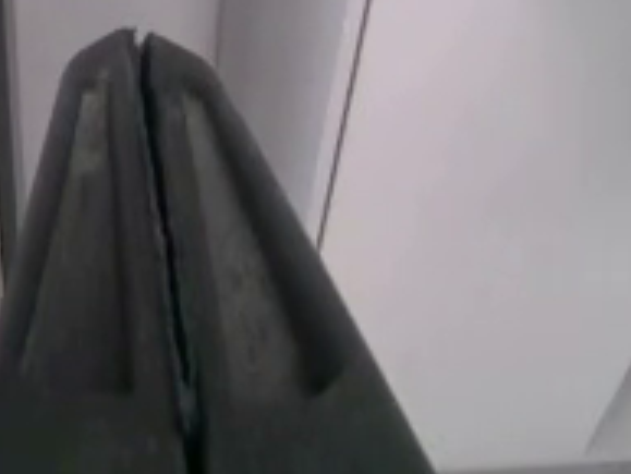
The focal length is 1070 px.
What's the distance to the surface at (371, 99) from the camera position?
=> 0.593 meters
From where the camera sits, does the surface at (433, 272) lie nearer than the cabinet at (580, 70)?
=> no
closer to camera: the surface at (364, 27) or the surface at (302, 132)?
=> the surface at (364, 27)
